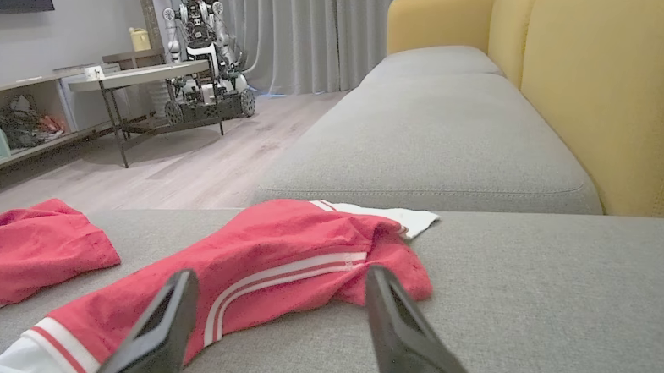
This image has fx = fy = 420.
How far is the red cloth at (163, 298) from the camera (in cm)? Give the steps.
Real size ≈ 27.3 cm
Edges: (27, 335), (399, 236)
Size in pixels = sqrt((399 - 27)^2 + (335 - 236)^2) = 385 px
Depth = focal length * real size / size in pixels = 420 * 27.3 / 385 = 29.8 cm
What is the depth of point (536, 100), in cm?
103.6
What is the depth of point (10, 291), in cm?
38.3
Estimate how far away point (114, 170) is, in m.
2.07
